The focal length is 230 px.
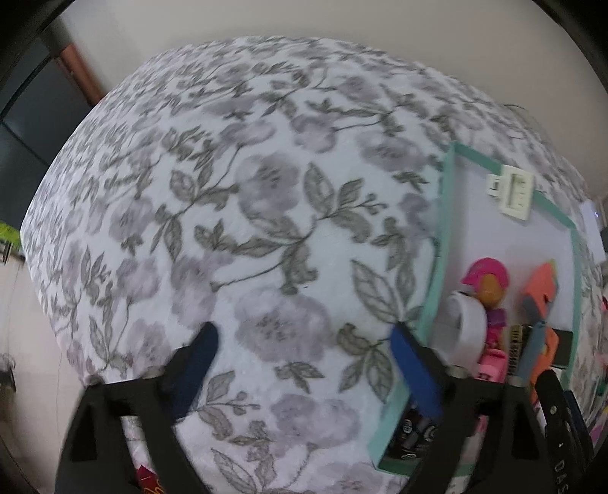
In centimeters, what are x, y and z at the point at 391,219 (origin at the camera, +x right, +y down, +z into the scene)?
(7.5, -3.6, 18.8)

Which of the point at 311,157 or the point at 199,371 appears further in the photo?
the point at 311,157

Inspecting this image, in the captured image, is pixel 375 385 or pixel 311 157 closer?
pixel 375 385

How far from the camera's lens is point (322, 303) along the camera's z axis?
0.565 ft

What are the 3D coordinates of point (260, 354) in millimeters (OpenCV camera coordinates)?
(-32, 70, 164)

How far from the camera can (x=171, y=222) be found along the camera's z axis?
7.90 inches

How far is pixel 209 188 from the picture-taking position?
8.23 inches

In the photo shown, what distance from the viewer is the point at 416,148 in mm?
209

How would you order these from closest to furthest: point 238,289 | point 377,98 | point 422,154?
1. point 238,289
2. point 422,154
3. point 377,98

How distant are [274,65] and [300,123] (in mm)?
173

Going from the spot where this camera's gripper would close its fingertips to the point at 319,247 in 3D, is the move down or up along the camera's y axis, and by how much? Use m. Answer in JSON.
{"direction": "up", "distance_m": 0.046}

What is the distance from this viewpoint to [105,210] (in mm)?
218

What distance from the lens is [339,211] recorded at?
192 millimetres

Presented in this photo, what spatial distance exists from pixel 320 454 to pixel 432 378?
0.437 feet

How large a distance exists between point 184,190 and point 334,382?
22.5 centimetres

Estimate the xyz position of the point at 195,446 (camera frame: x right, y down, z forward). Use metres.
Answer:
(-0.094, 0.162, 0.139)

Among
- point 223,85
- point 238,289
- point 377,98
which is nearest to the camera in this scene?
point 238,289

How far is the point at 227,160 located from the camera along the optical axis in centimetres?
21.8

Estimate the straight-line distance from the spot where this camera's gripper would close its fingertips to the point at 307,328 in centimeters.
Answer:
4.0

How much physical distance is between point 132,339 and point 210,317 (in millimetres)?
93

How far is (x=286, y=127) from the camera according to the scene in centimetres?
22.6

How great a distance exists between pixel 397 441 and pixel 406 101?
36.5cm

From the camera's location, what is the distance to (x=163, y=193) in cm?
21.3

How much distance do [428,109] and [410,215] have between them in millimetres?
177

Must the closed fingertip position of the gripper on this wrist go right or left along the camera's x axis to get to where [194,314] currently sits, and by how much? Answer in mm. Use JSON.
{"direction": "left", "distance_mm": 89}

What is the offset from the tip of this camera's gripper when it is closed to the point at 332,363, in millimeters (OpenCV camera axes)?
(22, 40, 28)

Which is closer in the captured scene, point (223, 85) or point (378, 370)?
point (378, 370)
